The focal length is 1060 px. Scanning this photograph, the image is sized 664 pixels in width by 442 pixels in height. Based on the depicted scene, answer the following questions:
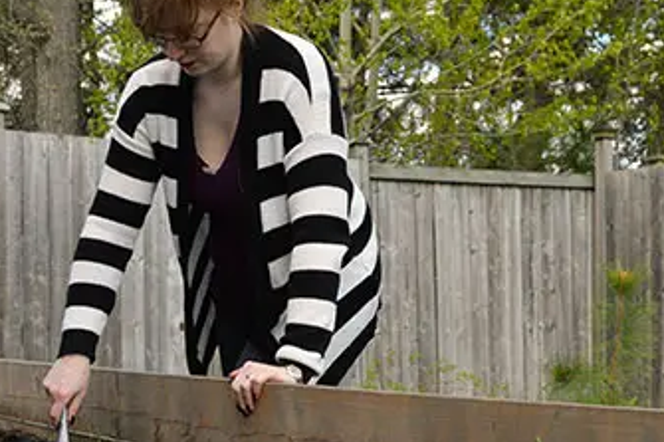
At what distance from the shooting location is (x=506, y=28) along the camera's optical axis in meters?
7.55

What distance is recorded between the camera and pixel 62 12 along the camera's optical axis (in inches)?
358

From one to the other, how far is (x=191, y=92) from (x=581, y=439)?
1.15 m

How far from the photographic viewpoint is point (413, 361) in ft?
20.7

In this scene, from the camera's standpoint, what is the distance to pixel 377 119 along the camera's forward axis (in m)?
8.64

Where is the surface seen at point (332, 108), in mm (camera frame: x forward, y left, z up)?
(2207, 3, 228)

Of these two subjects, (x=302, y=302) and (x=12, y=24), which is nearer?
(x=302, y=302)

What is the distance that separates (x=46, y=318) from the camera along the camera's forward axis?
16.8ft

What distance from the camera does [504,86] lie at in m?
7.42

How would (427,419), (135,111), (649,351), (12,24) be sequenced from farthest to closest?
(12,24)
(649,351)
(135,111)
(427,419)

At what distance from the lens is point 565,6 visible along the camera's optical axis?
23.2 feet

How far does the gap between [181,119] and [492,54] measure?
5.48 meters

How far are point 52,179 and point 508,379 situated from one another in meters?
3.14

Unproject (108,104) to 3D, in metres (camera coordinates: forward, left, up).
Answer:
(8.80, 1.86, 0.97)

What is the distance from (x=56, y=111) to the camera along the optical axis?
8964 millimetres

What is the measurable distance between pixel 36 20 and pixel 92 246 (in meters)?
7.34

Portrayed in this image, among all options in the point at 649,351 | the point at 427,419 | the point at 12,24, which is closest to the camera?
the point at 427,419

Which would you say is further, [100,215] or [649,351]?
[649,351]

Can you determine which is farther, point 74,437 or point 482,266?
point 482,266

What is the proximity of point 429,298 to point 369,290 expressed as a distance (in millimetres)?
3898

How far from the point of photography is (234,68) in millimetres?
2234

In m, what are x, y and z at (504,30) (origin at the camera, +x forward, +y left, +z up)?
(7.52, -1.16, 1.28)

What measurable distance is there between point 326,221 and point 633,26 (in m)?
7.80
